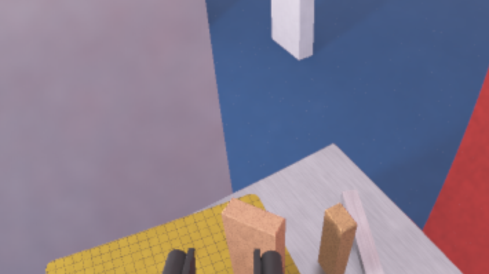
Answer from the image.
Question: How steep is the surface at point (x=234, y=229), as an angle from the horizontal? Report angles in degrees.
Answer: 90

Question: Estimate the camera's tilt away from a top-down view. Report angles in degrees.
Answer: 45

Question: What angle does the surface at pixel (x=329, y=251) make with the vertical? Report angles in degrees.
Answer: 0

